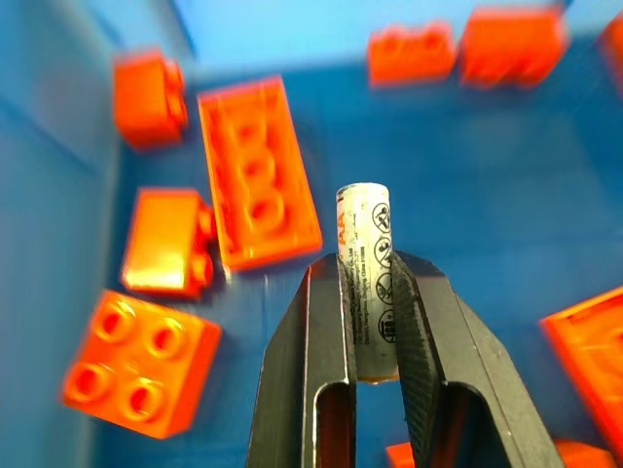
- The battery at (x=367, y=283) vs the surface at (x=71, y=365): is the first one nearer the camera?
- yes
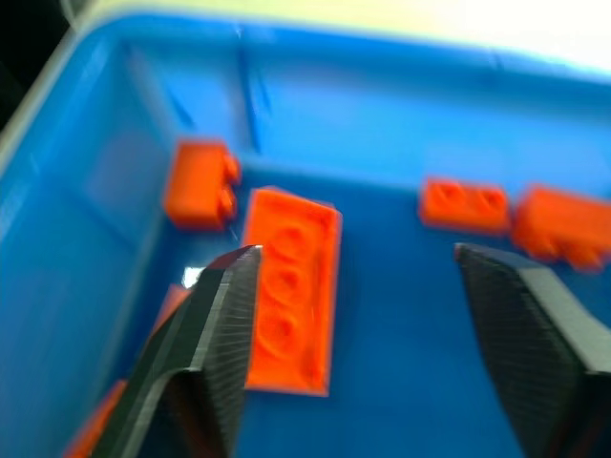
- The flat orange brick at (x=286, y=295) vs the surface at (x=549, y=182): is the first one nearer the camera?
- yes
